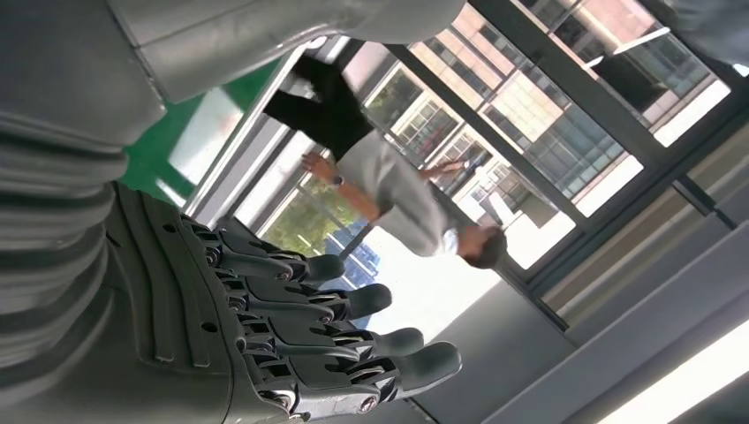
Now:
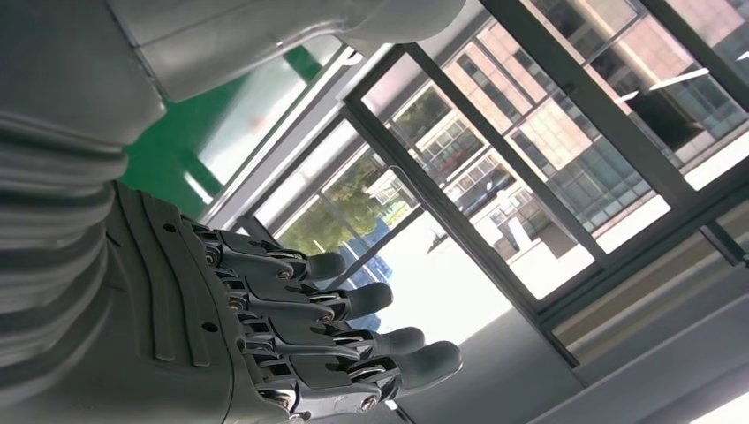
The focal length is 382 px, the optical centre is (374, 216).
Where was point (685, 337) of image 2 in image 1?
[666, 290]
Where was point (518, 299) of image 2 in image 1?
[505, 271]
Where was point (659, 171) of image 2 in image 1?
[630, 133]
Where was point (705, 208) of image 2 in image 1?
[675, 163]
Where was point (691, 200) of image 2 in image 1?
[661, 158]
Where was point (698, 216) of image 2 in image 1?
[669, 172]
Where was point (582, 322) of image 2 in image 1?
[569, 287]
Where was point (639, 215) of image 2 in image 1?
[614, 177]
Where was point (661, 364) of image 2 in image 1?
[646, 318]
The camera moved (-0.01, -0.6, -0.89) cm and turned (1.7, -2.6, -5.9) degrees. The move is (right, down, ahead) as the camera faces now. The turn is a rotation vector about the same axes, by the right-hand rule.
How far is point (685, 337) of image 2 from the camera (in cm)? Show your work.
Match in image 1: (666, 290)
Lens distortion: small
Without the rotation = (666, 290) rotated by (-1.7, 2.6, 5.9) degrees = (687, 337)
Disparity in x = 687 - 685 = 2 px, too small to triangulate
Depth by eye ~ 228.6 cm
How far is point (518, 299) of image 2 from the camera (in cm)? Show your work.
Match in image 1: (505, 271)
Lens distortion: small
Without the rotation = (505, 271) rotated by (-1.7, 2.6, 5.9) degrees = (518, 298)
Disparity in y = 298 - 299 = -1 px, too small to triangulate
Depth by eye ~ 270.5 cm
